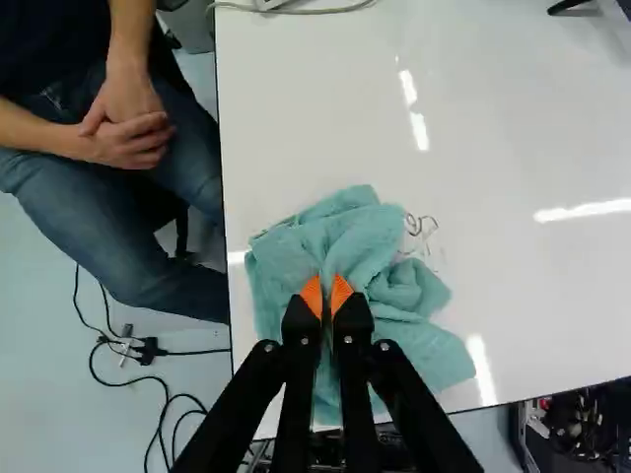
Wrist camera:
1. i need the depth for the point at (509,117)
Tell me briefly.
Looks like 26.2 cm.
2. How far from the camera would you say the towel near (296,258) is? Tell me briefly.
21.4 cm from the camera.
3. The point at (248,306) is how far from the camera? Answer in a sentence.
Its depth is about 23.2 cm.
4. Tell me the distance from the viewpoint to the point at (348,138). Tell me briefly.
Estimated at 26.8 cm.
5. Measure how far the point at (164,109) and the towel near (296,258) are from each other. Tell me briefly.
44.5 cm
6. Compare the point at (283,16) with the point at (479,431): which one is closer to the camera? Tell me briefly.
the point at (283,16)
